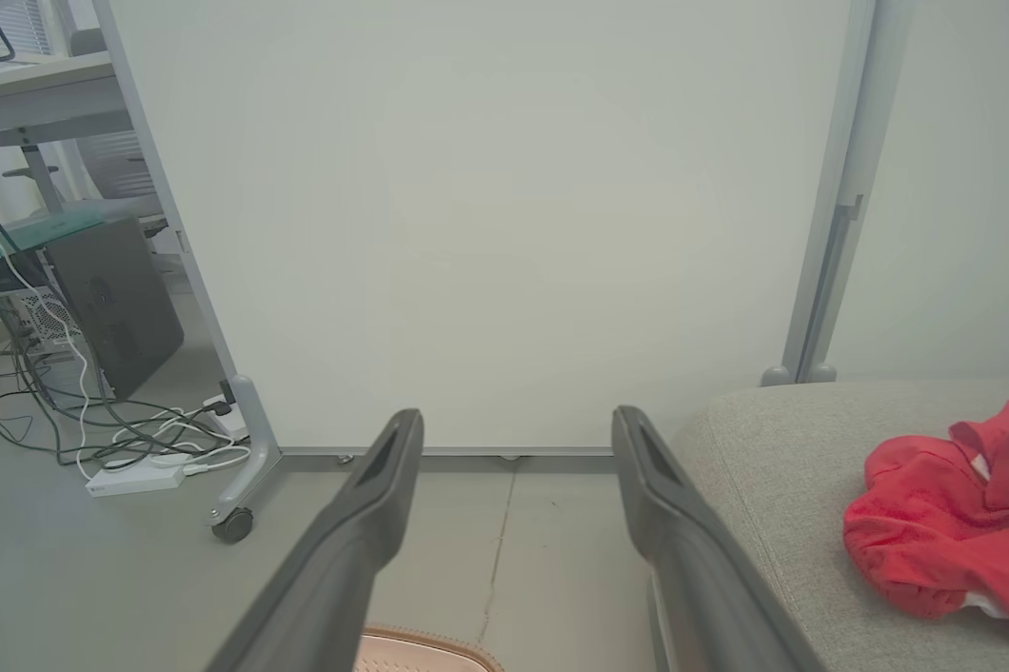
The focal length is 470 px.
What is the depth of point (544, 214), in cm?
67.9
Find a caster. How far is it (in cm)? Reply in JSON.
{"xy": [234, 526], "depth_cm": 81.3}
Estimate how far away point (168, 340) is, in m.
1.66
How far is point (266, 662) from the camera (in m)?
0.06
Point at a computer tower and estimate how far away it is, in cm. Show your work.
Pixel: (95, 263)
Edge pixels: (54, 239), (120, 398)
Size in the image = √((120 − 54)² + (398 − 239)²) = 172 px
Actual size ≈ 45.0 cm
Distance = focal length × actual size / size in the image = 470 × 45.0 / 172 = 123.0 cm
